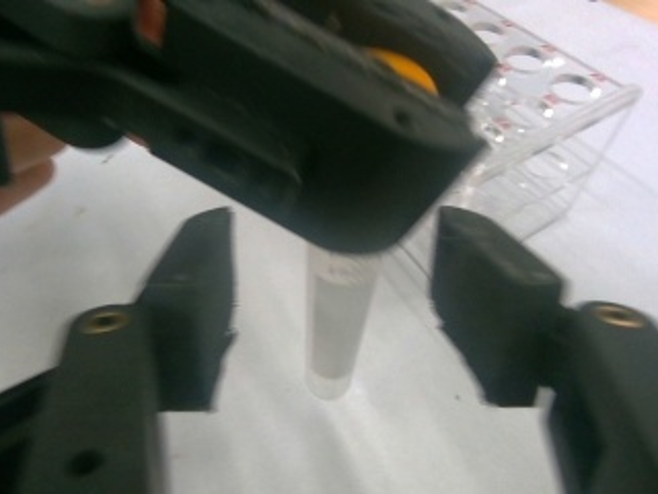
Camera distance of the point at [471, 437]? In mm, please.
Measured from the camera, the point at [471, 437] is 171 millimetres away.
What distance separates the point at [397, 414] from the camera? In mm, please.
From where the picture was taken, the point at [397, 414] is about 176 millimetres away.
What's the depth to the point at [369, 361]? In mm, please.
The estimated depth of the point at [369, 361] from the camera is 189 millimetres.
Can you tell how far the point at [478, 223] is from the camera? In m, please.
From where the picture was taken, the point at [478, 223] is about 0.114 metres away.
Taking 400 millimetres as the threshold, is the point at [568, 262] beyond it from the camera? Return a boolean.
False
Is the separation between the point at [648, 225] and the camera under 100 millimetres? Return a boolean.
False
